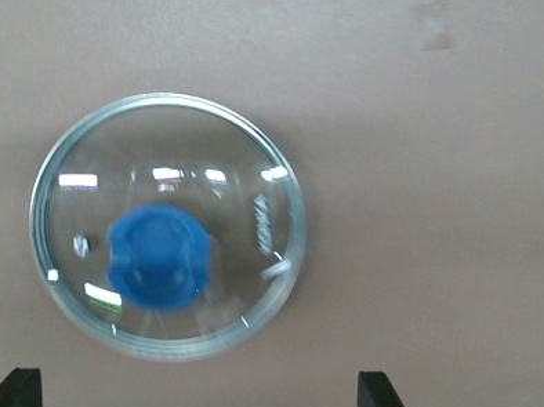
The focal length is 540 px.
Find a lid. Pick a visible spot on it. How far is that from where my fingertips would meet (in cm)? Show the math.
Where the fingertips would meet: at (202, 381), depth ≈ 16.4 cm
Lid: at (169, 214), depth ≈ 30.2 cm
Ahead = object depth - fingertip depth = 30.2 - 16.4 = 13.8 cm
Right of the fingertips ≈ -2.7 cm
Down from the fingertips ≈ -4.3 cm
Straight-line distance = sqrt(ahead^2 + right^2 + down^2) = sqrt(13.8^2 + (-2.7)^2 + (-4.3)^2) = 14.7 cm
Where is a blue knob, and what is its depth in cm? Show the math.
Position in the image: (159, 246)
Edge pixels: (158, 204), (158, 309)
Apparent span = 309 - 204 = 105 px
Physical span ≈ 5.9 cm
Depth = focal length * physical span / apparent span = 540 * 5.9 / 105 = 30.3 cm
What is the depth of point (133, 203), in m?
0.339
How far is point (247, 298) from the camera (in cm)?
35.0
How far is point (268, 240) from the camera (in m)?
0.342
